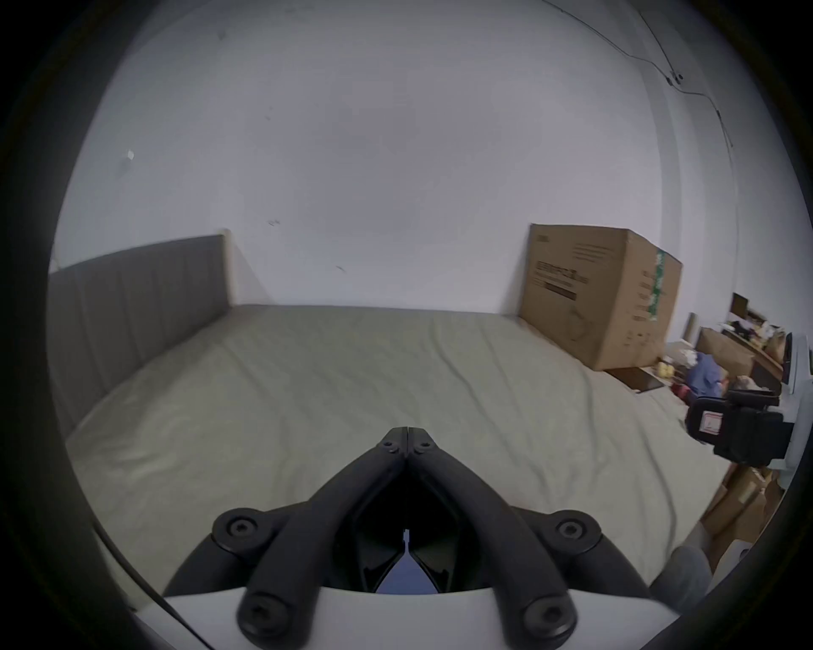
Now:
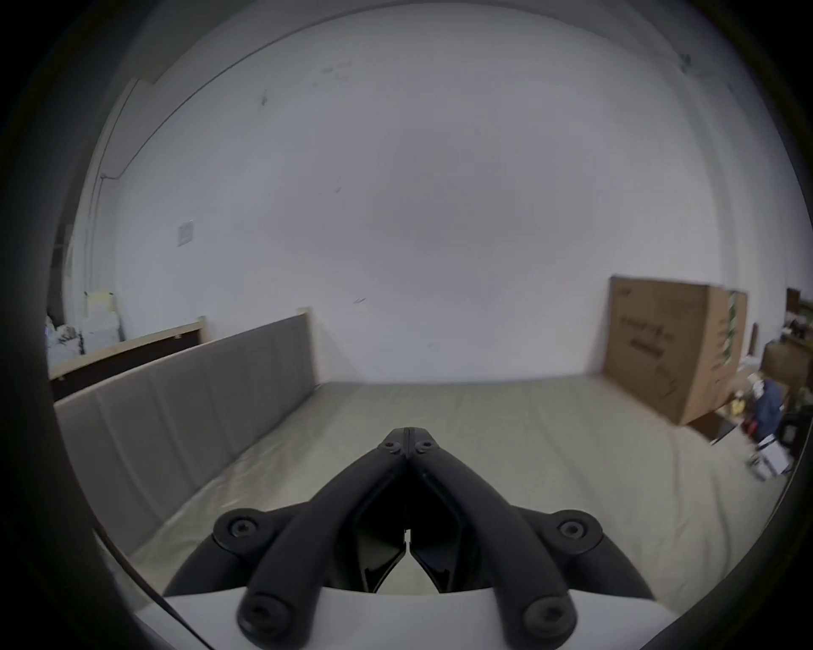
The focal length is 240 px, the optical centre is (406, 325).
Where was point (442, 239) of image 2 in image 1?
[361, 167]
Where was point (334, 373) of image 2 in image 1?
[248, 295]
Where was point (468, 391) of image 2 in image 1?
[372, 314]
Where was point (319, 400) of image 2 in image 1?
[232, 319]
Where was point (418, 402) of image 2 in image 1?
[320, 319]
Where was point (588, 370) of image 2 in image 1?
[502, 310]
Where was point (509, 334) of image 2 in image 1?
[419, 264]
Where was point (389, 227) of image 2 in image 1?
[313, 153]
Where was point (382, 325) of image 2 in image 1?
[295, 246]
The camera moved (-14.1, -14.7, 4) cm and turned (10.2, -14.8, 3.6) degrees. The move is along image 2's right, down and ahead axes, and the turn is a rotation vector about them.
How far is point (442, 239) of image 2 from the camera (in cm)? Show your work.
Same point in image 1: (361, 167)
Lens distortion: too large to triangulate
Depth: about 99.9 cm
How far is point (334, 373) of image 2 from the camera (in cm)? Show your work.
Same point in image 1: (248, 295)
Lens distortion: too large to triangulate
Depth: about 118.9 cm
